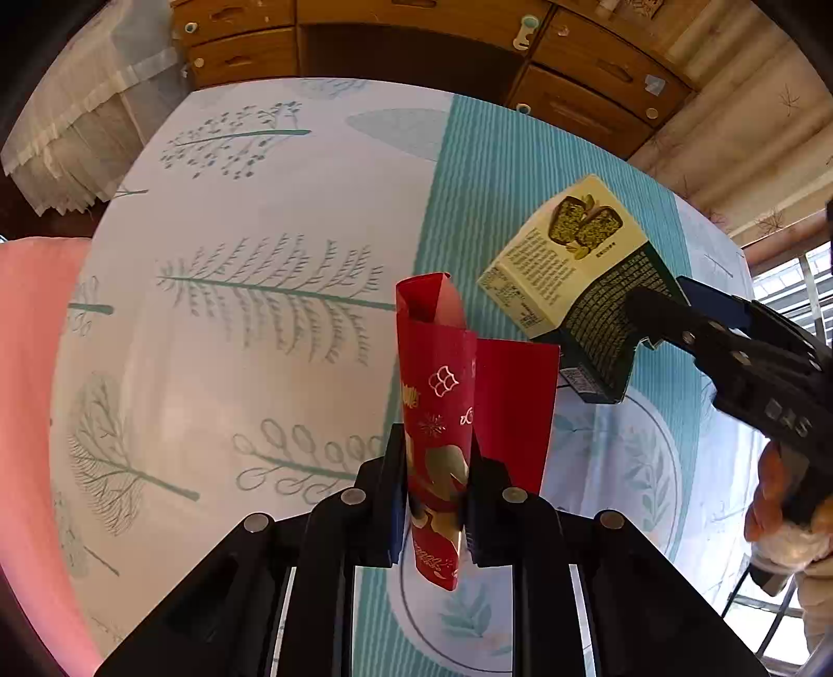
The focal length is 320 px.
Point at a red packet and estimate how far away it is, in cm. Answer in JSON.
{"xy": [438, 349], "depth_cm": 7.6}
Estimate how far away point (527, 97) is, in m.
0.530
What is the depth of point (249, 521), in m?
0.065
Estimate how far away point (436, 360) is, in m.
0.076
